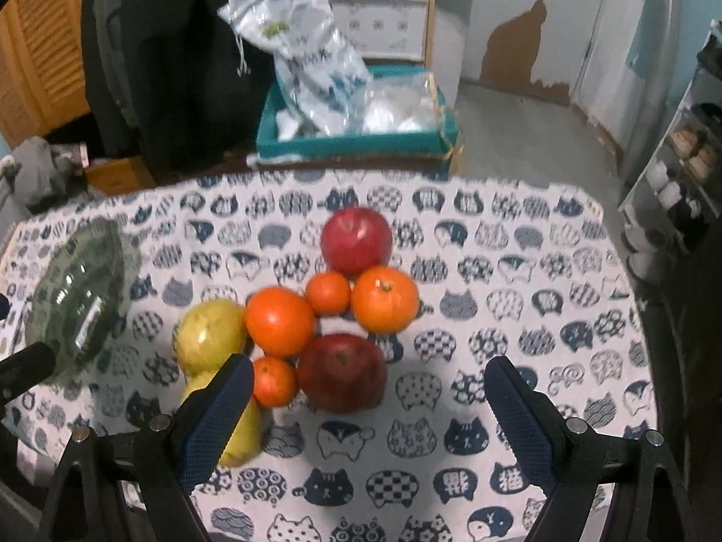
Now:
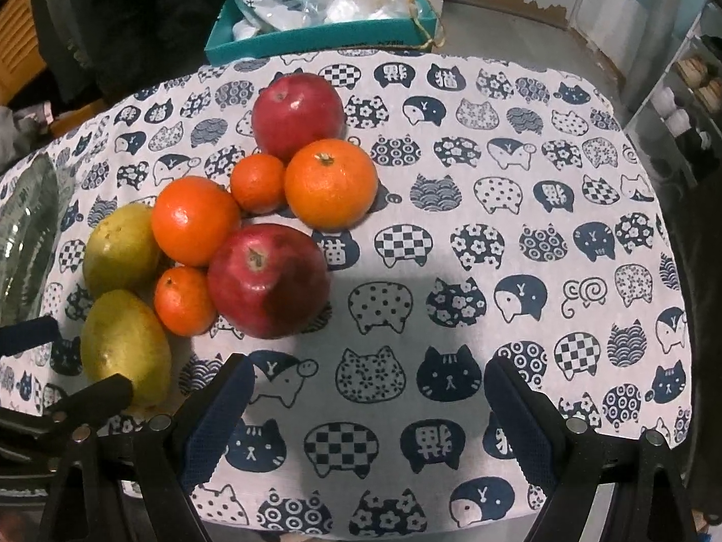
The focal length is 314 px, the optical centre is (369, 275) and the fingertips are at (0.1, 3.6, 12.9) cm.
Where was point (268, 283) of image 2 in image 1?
[350, 377]
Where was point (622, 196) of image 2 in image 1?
[602, 296]
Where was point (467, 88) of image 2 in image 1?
[484, 211]
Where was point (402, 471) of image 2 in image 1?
[435, 503]
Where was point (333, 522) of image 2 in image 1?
[386, 539]
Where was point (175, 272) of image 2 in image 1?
[268, 361]
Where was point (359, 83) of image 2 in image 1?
[400, 207]
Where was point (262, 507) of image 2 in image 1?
[334, 531]
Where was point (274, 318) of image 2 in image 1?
[352, 400]
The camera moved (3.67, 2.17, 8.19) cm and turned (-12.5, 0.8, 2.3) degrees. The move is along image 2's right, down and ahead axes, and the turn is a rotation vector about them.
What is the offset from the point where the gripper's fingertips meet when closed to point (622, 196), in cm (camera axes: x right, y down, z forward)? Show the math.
In image 1: (602, 296)
Lens distortion: too large to triangulate
Depth: about 20.9 cm
Right of the camera: about 23.1 cm
Down from the camera: about -7.2 cm
Offset = (right, down, depth) - fingertips = (23.1, -7.2, 20.9) - (0.1, 3.6, 12.9) = (23.0, -10.8, 8.0) cm
If I closed now, would that point be between the fingertips? no
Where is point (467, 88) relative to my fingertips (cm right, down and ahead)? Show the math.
In image 1: (484, 211)
Lens distortion: too large to triangulate
Depth: about 25.5 cm
Right of the camera: about 9.6 cm
Down from the camera: about -18.2 cm
Offset = (right, down, depth) - fingertips = (9.6, -18.2, 25.5) - (0.1, 3.6, 12.9) = (9.5, -21.8, 12.6) cm
If I closed now, would that point be between the fingertips? no
